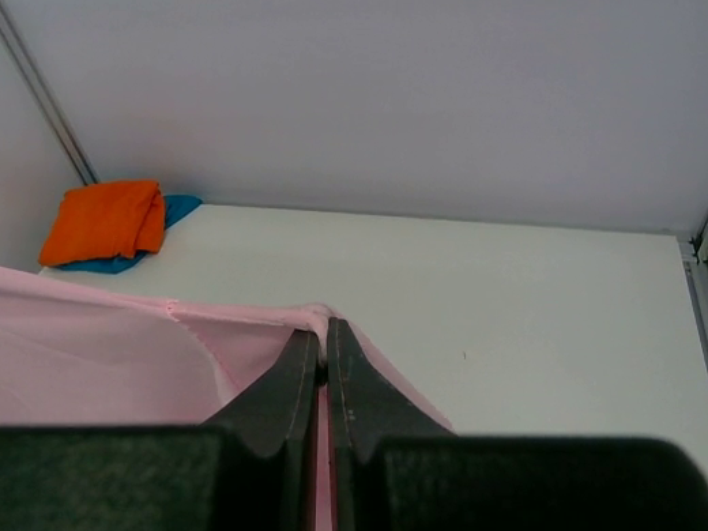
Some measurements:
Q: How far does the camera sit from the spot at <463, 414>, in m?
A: 0.672 meters, roughly.
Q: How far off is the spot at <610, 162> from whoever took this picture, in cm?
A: Approximately 84.6 centimeters.
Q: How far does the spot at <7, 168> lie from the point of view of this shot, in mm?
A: Somewhere near 983 millimeters.
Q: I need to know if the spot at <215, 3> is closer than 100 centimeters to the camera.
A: Yes.
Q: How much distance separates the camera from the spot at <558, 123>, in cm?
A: 82.0 centimeters or so.
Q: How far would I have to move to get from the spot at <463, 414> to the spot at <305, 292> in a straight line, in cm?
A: roughly 32.4 centimeters
